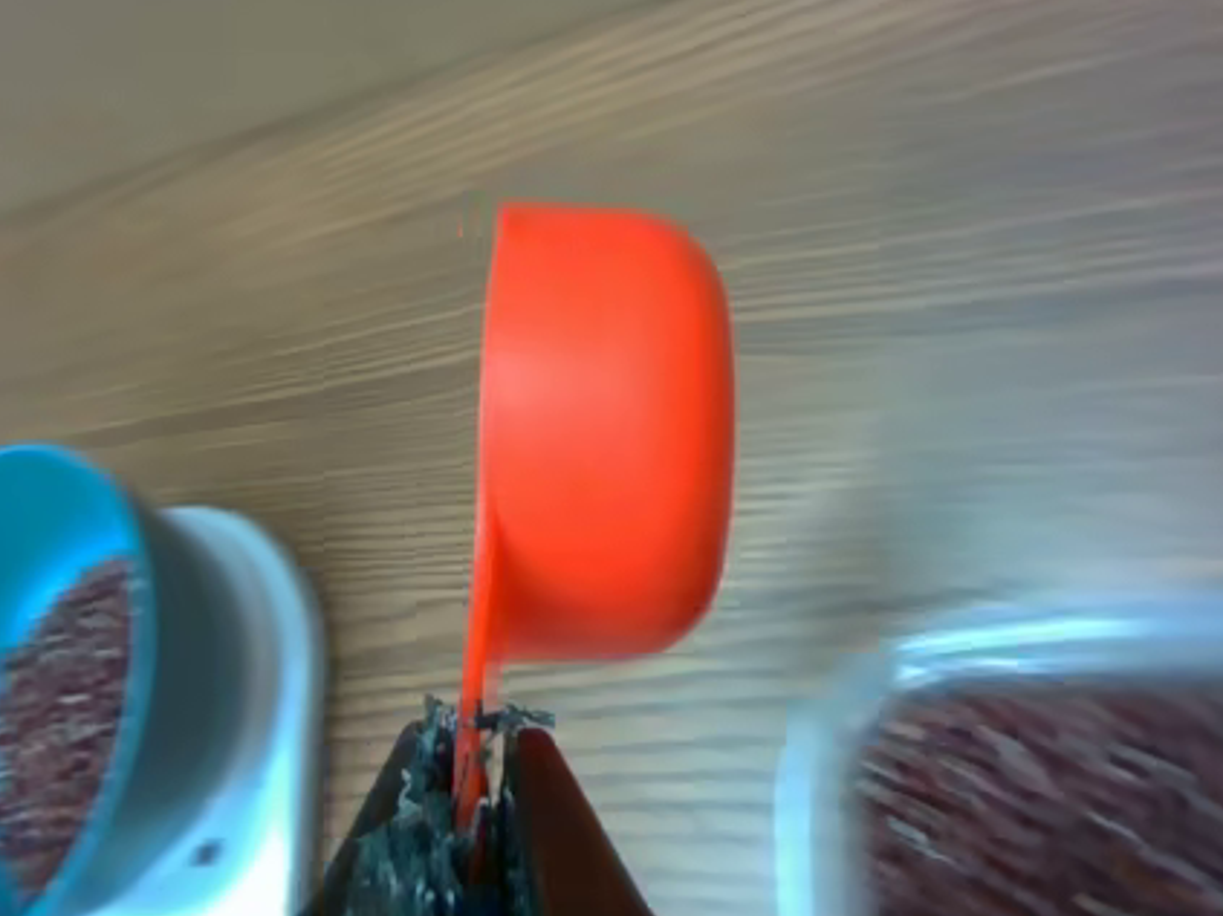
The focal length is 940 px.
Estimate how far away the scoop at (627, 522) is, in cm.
10.7
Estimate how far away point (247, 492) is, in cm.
41.5
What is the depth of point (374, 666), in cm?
35.6
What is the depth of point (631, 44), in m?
0.396
